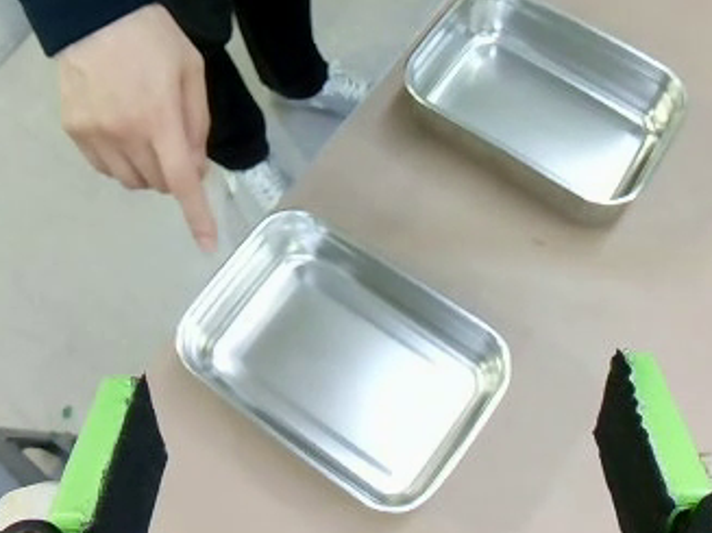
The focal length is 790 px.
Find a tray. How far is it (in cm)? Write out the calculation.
Position in the image: (345, 355)
Opposite edges: (282, 440), (406, 274)
Size in pixels = √((406 - 282)² + (440 - 274)²) = 207 px
Actual size ≈ 13.1 cm
Depth = focal length · actual size / size in pixels = 790 · 13.1 / 207 = 50.0 cm
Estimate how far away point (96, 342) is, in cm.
147.6
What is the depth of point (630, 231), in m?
0.54
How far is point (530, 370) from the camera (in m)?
0.50
